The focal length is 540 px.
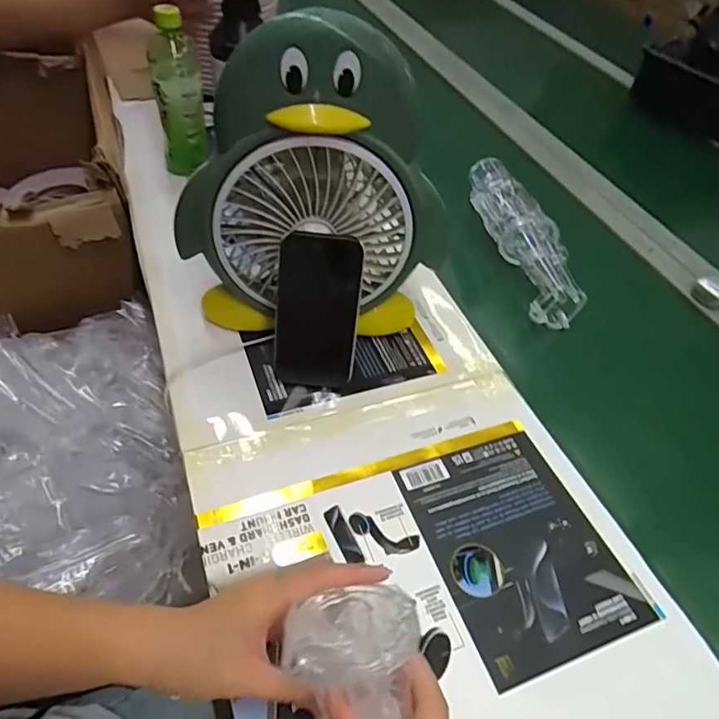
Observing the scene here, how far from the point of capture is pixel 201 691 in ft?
1.071

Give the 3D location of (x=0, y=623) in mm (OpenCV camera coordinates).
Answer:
(-229, 168, 336)

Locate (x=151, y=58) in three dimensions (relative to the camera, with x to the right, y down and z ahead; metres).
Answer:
(-0.257, -0.372, 0.656)

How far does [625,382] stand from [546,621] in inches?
20.67

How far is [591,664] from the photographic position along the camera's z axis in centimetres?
40.1

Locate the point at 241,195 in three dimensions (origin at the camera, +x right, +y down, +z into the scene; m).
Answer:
(-0.104, -0.144, 0.470)

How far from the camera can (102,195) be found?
2.331 ft

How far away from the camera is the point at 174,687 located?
327 mm

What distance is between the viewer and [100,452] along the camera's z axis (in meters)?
0.585

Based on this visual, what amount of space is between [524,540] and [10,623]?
0.380 meters

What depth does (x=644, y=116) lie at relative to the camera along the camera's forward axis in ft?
3.645

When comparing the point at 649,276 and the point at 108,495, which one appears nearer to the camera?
the point at 108,495

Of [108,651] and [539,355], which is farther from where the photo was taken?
[539,355]

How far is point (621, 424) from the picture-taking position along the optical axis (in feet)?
2.820

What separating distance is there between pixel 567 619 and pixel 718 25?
1058mm

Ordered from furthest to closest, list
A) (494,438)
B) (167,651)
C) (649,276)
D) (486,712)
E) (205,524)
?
(649,276)
(494,438)
(205,524)
(486,712)
(167,651)

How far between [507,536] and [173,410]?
0.336 metres

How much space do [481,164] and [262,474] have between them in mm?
537

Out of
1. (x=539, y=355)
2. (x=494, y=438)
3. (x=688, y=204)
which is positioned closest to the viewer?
(x=494, y=438)

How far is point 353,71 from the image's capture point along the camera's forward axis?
0.413m

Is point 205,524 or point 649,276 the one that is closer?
point 205,524

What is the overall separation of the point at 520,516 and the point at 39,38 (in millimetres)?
1041

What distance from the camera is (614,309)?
81.1 centimetres
